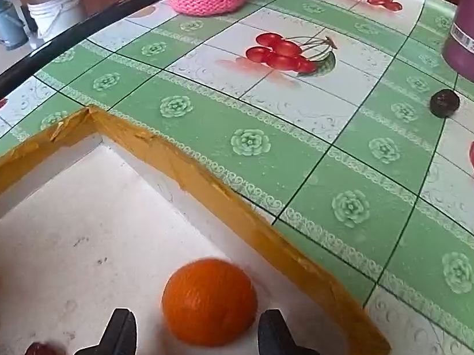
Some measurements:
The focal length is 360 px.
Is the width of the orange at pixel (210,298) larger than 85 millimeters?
no

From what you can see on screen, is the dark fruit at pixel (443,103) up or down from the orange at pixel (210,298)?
up

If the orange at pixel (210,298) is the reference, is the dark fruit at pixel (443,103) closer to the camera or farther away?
farther

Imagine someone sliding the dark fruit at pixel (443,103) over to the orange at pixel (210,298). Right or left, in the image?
left

